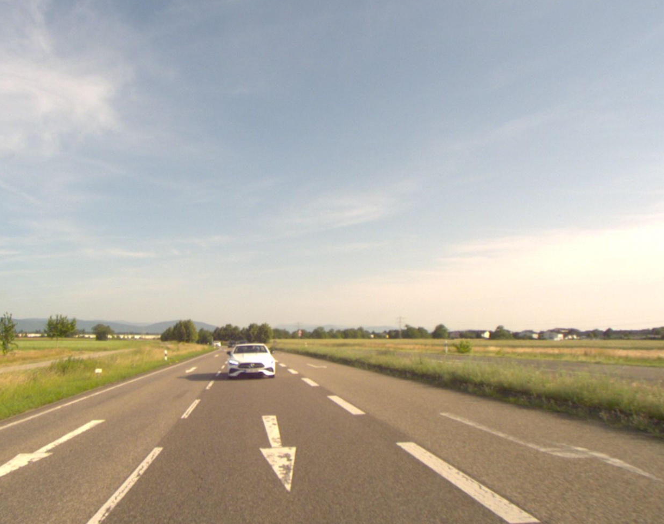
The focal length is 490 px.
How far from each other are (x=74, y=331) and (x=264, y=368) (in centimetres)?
4628

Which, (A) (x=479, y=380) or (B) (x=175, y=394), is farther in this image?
(B) (x=175, y=394)

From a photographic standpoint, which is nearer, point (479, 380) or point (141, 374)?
point (479, 380)

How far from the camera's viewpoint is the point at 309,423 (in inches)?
365

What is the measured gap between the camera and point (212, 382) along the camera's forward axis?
18069 mm

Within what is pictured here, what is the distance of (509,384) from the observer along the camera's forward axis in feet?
40.7

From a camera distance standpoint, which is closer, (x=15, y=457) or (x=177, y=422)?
(x=15, y=457)

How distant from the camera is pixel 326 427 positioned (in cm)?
877

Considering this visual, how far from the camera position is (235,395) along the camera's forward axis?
45.4ft

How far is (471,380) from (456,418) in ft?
14.3

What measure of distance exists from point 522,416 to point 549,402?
841 mm

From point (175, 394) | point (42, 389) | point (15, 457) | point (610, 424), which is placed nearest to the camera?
point (15, 457)

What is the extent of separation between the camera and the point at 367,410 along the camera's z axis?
10.9 meters

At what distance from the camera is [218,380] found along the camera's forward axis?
18901 mm

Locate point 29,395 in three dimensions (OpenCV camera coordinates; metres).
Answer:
(-10.21, 4.38, 14.58)

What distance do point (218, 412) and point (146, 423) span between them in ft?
5.88

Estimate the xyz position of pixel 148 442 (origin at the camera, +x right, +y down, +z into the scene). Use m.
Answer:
(-3.06, 2.99, 7.45)

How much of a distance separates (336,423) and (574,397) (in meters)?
4.64

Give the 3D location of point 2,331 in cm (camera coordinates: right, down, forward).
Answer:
(-3085, 616, 4090)

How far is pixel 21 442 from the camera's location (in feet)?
24.6

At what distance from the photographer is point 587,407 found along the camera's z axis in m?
9.61

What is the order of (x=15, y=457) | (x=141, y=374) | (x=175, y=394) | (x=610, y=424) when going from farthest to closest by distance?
1. (x=141, y=374)
2. (x=175, y=394)
3. (x=610, y=424)
4. (x=15, y=457)

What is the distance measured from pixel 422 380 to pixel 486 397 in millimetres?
4675
